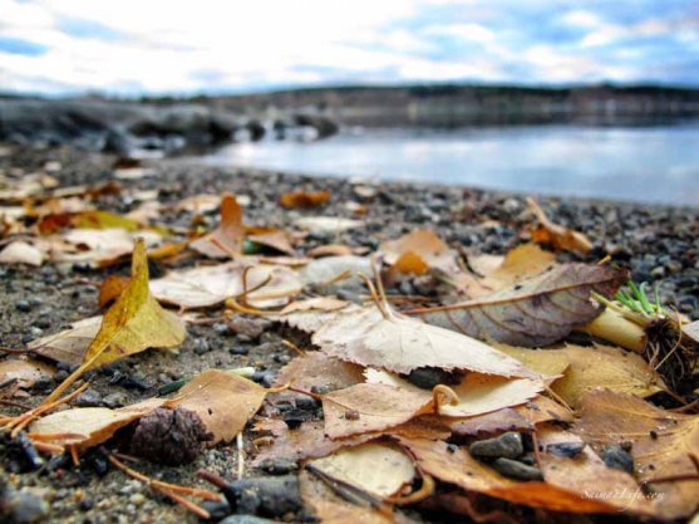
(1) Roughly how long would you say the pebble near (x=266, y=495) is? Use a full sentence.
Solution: The true length of the pebble near (x=266, y=495), not its pixel size, is 14 mm.
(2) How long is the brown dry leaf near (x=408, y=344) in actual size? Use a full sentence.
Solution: Taking its longest dimension, the brown dry leaf near (x=408, y=344) measures about 54 mm.
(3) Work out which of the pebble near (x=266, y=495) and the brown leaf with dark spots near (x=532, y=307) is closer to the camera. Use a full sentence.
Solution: In the depth comparison of the pebble near (x=266, y=495) and the brown leaf with dark spots near (x=532, y=307), the closer one is the pebble.
